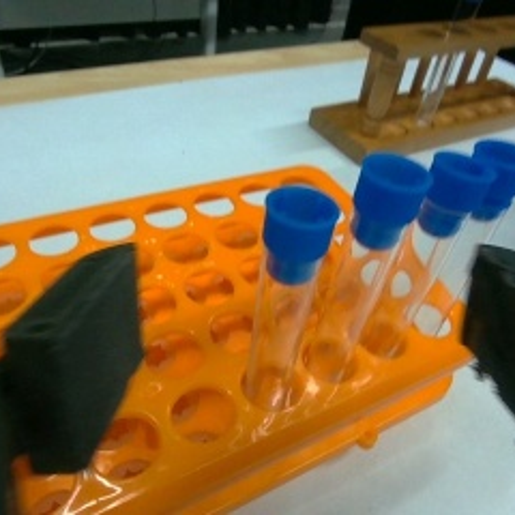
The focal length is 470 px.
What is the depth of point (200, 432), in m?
0.137
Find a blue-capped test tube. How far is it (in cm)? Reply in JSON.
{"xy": [301, 211], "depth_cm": 10.4}
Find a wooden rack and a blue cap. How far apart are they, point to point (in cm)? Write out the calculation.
Wooden rack: pixel (365, 125), depth ≈ 34.0 cm
Blue cap: pixel (393, 181), depth ≈ 10.7 cm
Difference across the image ≈ 9.2 cm
Depth difference = 34.0 - 10.7 = 23.3 cm
Straight-line distance = √(difference across the image² + depth difference²) = √(9.2² + 23.3²) = 25.1 cm
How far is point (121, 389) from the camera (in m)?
0.084
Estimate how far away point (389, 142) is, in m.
0.344
